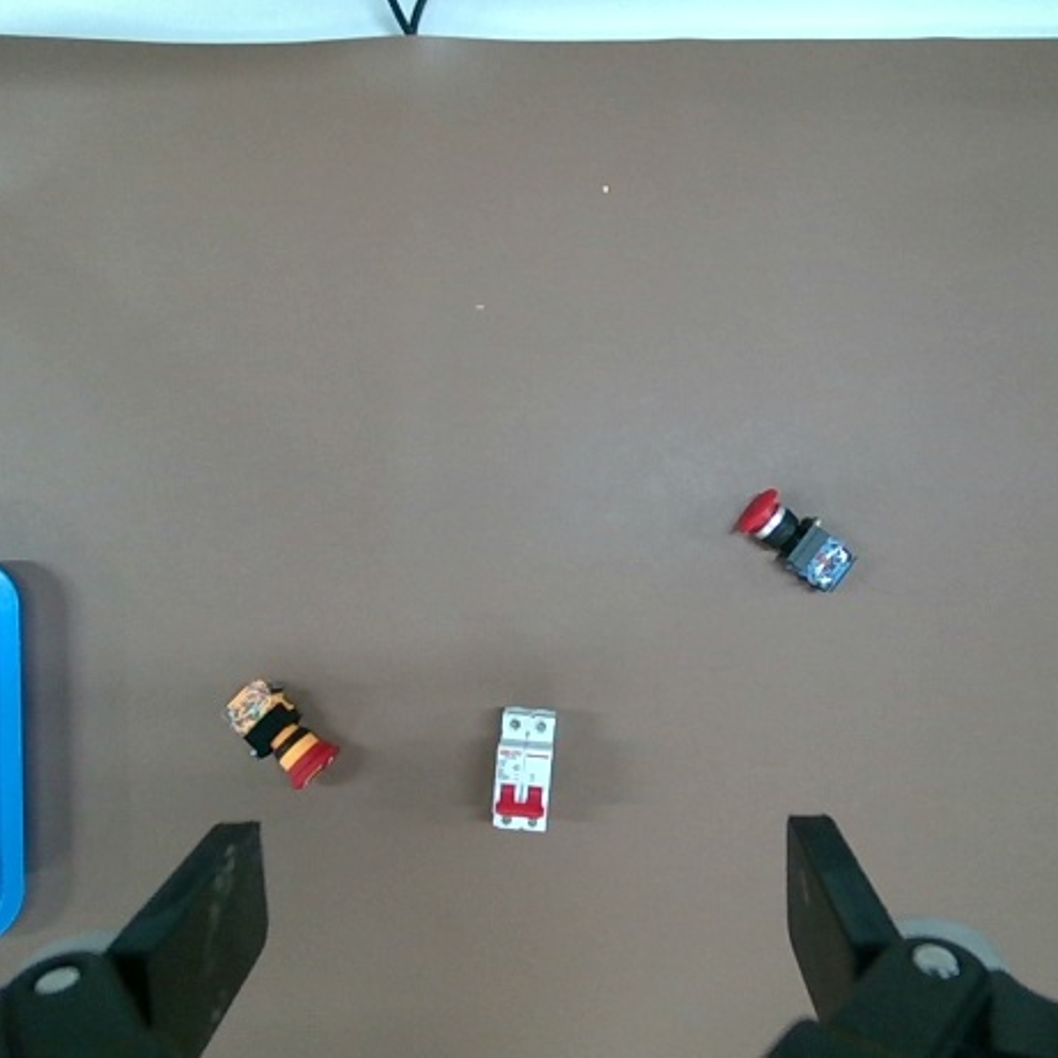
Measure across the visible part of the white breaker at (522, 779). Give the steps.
Actual size ≈ 7.7 cm
Edge pixels: (519, 830), (527, 709)
Size in pixels = √((527 − 519)² + (830 − 709)²) = 121 px
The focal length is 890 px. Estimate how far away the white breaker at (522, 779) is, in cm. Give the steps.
Distance = focal length × actual size / size in pixels = 890 × 7.7 / 121 = 56.6 cm
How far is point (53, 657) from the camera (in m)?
0.634
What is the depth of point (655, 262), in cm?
65.3
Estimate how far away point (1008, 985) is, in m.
0.105
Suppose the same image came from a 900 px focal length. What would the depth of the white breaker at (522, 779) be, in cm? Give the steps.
Distance = focal length × actual size / size in pixels = 900 × 7.7 / 121 = 57.3 cm
